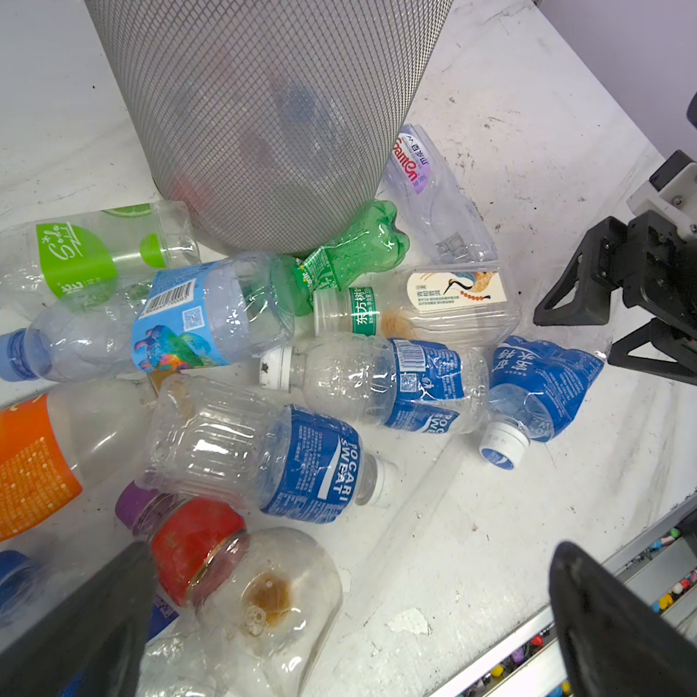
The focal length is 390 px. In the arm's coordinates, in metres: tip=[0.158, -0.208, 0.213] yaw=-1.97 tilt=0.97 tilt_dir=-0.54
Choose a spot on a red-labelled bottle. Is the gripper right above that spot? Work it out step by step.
Red-labelled bottle: at (196, 543)
Spot straight below the gripper: (299, 568)
Gap right in the image ≈ -0.057 m
Gap up in the image ≈ 0.013 m
Image right, in the arm's axes = (cos(yaw), sin(yaw)) = (cos(-1.97), sin(-1.97)) = (-0.389, -0.921)
Image up, in the arm's axes = (-sin(yaw), cos(yaw)) = (0.921, -0.389)
Move = gap right × image right + gap up × image up = -0.057 × (-0.389, -0.921) + 0.013 × (0.921, -0.389) = (0.034, 0.047) m
Target = tip + move = (0.158, -0.208) + (0.034, 0.047) = (0.192, -0.161) m
Distance to move = √(0.034² + 0.047²) = 0.058 m
Lined up (within 0.02 m)? 0.058 ≥ 0.02, so no
